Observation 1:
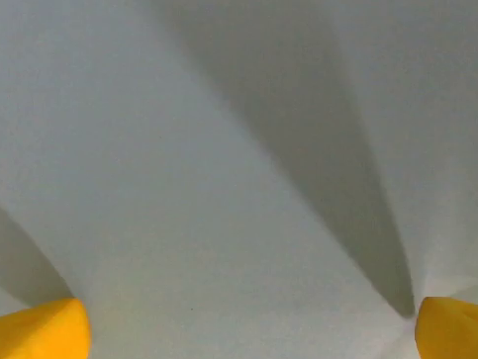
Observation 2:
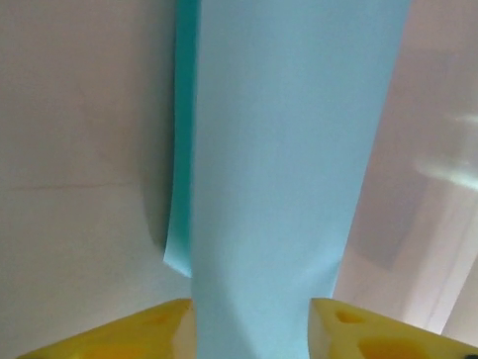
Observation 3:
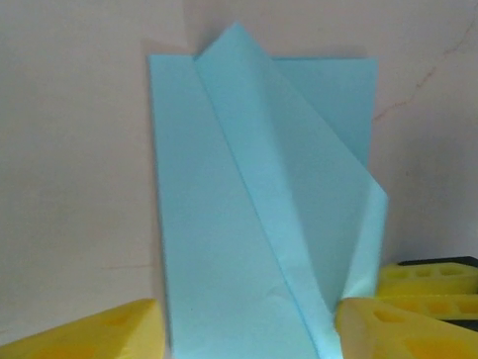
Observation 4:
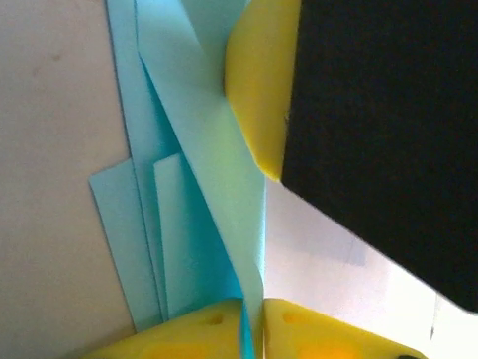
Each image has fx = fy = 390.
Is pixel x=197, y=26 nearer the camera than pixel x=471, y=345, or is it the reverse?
pixel x=197, y=26
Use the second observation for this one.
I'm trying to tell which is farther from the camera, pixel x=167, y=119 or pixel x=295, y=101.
pixel x=295, y=101
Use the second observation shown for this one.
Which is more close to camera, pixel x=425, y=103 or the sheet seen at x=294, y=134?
sheet seen at x=294, y=134
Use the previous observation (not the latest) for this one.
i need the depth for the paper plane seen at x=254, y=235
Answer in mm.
144
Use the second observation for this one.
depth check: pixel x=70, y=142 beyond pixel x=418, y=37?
Nope
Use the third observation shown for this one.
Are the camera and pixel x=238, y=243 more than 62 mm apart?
Yep
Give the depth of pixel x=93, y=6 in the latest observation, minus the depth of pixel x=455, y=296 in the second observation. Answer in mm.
-515
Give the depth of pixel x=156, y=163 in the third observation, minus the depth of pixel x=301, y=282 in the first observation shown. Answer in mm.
23
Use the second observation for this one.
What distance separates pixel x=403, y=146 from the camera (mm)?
202
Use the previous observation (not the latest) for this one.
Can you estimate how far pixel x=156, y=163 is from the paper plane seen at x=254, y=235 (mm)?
48
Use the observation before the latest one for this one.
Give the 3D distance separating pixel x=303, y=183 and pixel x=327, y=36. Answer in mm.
57
